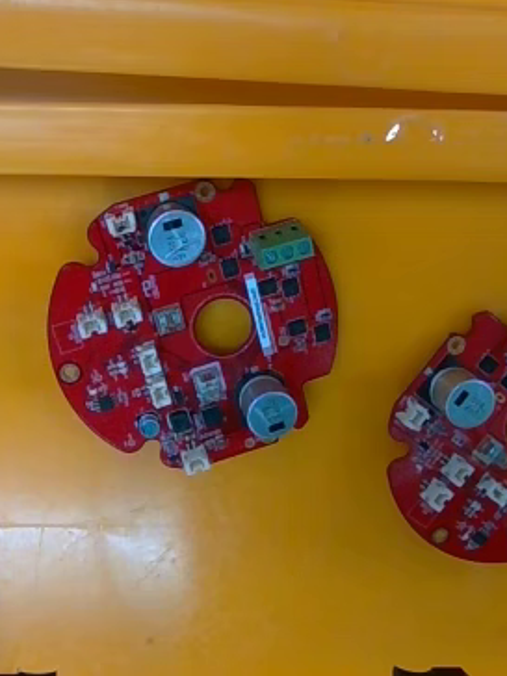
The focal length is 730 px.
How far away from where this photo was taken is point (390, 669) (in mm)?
299

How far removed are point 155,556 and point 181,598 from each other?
2.2 centimetres

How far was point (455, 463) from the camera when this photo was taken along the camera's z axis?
24.5 cm

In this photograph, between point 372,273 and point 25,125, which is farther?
point 372,273

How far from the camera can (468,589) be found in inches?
11.23

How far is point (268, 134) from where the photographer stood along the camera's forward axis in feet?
0.507

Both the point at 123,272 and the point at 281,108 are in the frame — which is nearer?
the point at 281,108

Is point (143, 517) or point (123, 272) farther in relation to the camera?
point (143, 517)

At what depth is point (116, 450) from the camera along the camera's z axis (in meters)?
0.252

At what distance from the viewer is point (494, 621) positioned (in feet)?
0.960

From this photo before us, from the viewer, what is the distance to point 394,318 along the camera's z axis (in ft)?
0.789

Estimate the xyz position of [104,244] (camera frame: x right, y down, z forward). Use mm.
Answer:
(-44, -28, 214)

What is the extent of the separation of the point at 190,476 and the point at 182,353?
52mm

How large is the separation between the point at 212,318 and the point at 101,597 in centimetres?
12.3

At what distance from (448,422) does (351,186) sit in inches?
3.26

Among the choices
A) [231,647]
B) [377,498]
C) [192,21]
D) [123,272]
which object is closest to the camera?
[192,21]

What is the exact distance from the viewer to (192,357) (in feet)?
0.758

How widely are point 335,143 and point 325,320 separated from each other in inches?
3.45

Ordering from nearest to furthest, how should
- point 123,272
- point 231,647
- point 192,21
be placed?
point 192,21
point 123,272
point 231,647

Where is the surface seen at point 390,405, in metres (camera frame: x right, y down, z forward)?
(0.047, 0.023, 0.252)

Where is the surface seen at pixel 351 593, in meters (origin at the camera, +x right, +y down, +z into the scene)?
(0.038, 0.099, 0.282)

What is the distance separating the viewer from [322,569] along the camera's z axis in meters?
0.277

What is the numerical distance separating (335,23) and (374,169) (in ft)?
0.101
